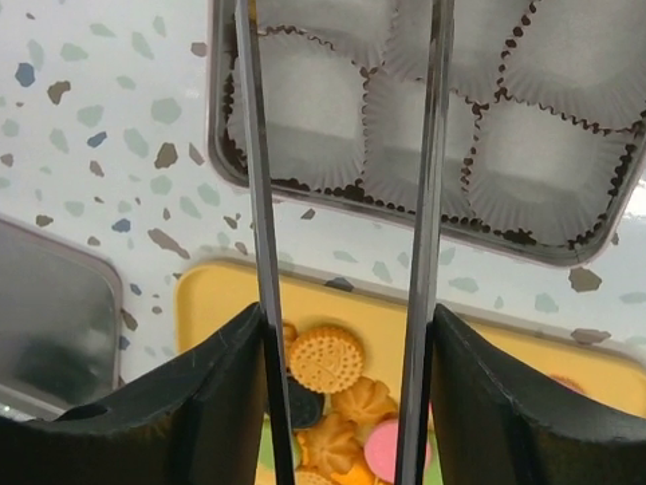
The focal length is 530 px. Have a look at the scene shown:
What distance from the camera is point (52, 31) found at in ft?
0.99

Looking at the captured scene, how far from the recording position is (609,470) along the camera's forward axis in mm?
46

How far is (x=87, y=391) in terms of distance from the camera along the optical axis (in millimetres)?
440

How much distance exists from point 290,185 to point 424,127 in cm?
6.8

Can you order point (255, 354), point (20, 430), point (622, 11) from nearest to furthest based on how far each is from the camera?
point (20, 430), point (255, 354), point (622, 11)

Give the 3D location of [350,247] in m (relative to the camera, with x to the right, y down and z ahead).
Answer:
(0.016, 0.003, 0.311)

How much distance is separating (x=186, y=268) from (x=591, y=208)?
246 millimetres

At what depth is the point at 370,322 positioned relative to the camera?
329 millimetres

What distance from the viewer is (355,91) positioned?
0.837ft

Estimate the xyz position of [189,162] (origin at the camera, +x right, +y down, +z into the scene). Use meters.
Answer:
(-0.078, -0.047, 0.315)

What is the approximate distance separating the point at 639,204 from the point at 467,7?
13.1 cm

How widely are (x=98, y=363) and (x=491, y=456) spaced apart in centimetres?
40.1

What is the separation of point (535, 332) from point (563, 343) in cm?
1.7

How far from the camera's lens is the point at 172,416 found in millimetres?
71

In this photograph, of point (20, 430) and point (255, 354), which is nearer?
point (20, 430)

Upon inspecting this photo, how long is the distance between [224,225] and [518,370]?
25.7cm

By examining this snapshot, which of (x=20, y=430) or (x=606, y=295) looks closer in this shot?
(x=20, y=430)

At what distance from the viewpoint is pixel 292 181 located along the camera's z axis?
25.4cm

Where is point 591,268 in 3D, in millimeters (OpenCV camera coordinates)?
(145, 14, 276)

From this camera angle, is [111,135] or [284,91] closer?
[284,91]

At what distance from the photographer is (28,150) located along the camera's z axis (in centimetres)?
34.5

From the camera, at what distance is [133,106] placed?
30.9 cm

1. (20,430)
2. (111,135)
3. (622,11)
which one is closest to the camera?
(20,430)
